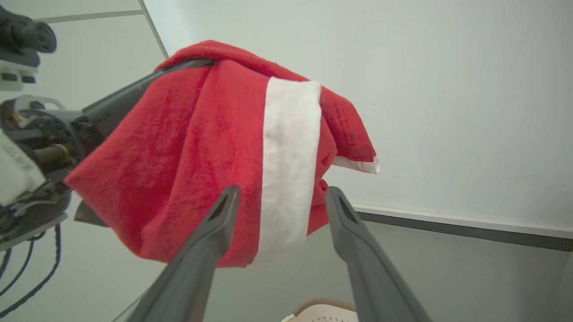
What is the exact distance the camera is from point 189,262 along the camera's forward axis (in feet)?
0.216

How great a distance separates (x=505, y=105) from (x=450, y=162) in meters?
0.166

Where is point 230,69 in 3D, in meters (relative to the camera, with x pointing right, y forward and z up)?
(-0.030, 0.118, 0.059)

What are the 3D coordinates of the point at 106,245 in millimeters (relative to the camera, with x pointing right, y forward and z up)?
(-498, 593, -187)

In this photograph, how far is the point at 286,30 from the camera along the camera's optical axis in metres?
0.619

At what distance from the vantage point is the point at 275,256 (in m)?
0.126

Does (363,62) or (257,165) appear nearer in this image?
(257,165)

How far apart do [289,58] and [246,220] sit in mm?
671

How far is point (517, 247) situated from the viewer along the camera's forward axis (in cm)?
54.6

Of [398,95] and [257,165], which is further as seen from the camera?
[398,95]

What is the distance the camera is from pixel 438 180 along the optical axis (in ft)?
1.934

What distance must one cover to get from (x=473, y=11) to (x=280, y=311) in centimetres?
84.3

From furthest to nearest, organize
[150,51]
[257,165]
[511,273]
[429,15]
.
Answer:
[150,51]
[511,273]
[429,15]
[257,165]

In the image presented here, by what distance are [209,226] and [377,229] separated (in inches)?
31.56

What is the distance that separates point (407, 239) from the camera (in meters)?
0.702

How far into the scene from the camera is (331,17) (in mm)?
532

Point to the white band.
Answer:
(286, 147)

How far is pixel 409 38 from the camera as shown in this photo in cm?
46.4

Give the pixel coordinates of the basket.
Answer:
(323,306)
